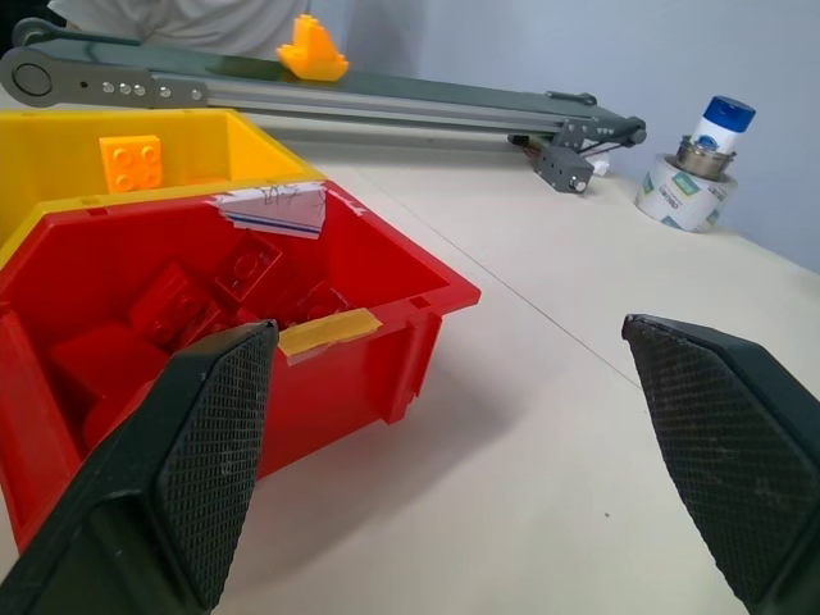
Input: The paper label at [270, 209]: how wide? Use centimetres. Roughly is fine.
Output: My estimate is 2 cm.
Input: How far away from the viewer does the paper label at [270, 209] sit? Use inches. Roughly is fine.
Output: 10 in or so.
